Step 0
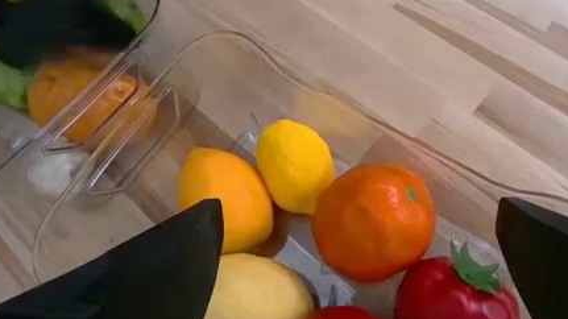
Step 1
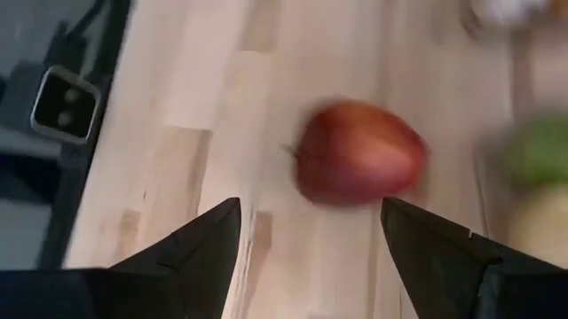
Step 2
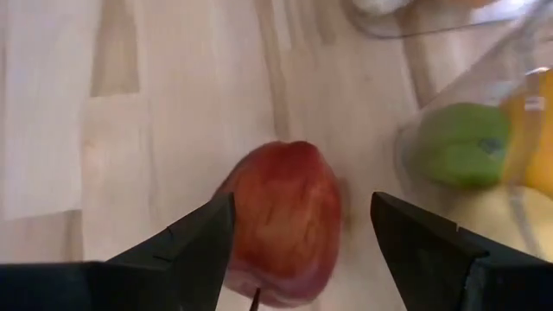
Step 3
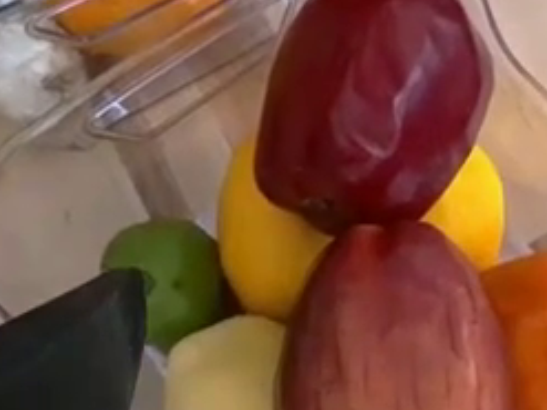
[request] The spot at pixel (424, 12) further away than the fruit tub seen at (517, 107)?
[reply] no
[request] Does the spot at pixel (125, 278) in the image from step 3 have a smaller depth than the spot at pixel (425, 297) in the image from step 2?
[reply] no
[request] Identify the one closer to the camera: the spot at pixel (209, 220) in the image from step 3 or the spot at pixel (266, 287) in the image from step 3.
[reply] spot at pixel (266, 287) in the image from step 3
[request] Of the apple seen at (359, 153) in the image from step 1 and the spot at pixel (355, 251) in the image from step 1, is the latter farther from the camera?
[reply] yes
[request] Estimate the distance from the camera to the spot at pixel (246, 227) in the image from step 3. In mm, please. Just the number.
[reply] 247
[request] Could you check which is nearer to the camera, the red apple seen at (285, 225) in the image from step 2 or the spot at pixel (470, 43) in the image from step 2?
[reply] red apple seen at (285, 225) in the image from step 2
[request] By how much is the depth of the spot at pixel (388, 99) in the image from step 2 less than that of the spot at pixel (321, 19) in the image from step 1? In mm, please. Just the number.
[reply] 42
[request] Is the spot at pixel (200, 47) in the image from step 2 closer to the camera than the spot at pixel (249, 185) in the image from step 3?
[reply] yes
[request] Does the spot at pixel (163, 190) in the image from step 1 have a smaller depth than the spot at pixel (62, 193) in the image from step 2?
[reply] no
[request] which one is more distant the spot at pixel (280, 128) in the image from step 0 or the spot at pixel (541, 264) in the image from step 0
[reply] spot at pixel (280, 128) in the image from step 0
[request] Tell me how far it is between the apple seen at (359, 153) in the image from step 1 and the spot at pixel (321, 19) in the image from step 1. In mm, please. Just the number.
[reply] 132
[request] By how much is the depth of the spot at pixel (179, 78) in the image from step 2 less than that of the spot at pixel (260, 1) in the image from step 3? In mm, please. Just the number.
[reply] 156
